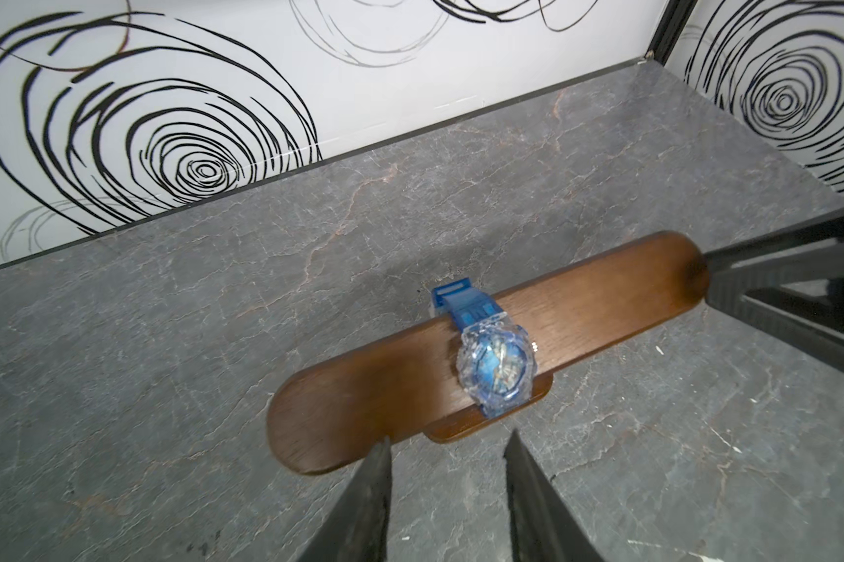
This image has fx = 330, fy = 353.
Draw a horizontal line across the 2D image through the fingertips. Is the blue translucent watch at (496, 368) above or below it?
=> In the 2D image, the blue translucent watch at (496, 368) is above the fingertips.
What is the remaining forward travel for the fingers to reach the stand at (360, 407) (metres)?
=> I'd say 0.050 metres.
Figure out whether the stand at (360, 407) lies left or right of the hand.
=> Left.
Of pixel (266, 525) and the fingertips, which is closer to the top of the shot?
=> The fingertips are closer to the top edge than pixel (266, 525).
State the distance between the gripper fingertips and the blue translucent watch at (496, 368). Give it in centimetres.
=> The blue translucent watch at (496, 368) is 6.1 centimetres away.
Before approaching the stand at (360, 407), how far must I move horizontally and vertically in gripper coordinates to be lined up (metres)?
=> To line the gripper up with the stand at (360, 407) in its own frame, it should move 0.041 metres to the left and 0.037 metres down.
